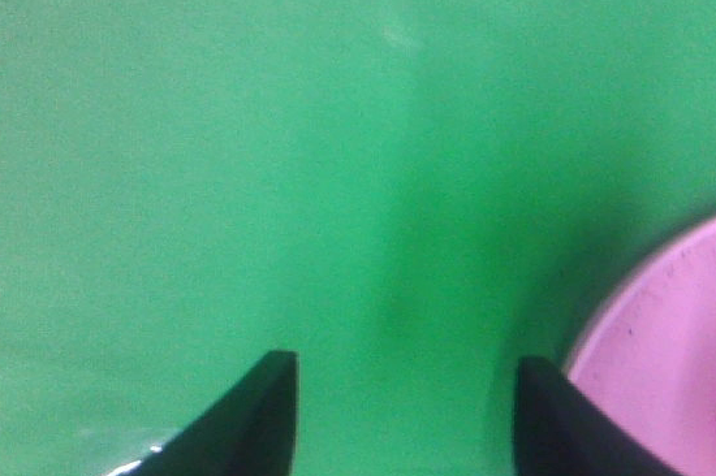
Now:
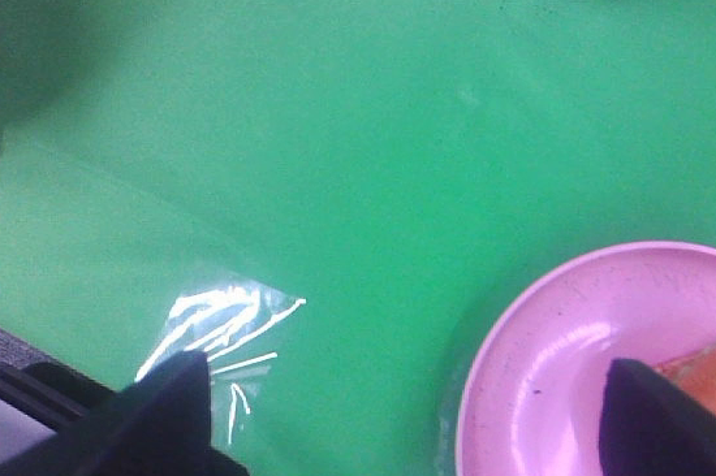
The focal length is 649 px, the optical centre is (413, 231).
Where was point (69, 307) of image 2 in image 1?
out of view
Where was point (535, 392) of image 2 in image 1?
hidden
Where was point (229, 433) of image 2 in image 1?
out of view
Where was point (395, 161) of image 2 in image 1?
[323, 180]
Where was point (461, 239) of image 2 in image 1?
[460, 265]
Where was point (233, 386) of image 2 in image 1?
out of view
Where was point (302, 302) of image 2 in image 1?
hidden
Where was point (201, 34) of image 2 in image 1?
out of view
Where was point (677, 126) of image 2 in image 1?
out of view
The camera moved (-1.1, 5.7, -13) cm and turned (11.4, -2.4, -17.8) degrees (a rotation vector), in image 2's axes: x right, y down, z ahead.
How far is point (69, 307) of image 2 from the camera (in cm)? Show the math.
In image 1: out of view, so can't triangulate
Depth ≈ 33.2 cm
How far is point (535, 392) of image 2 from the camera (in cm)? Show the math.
In image 1: hidden, so can't triangulate
Depth ≈ 33.5 cm
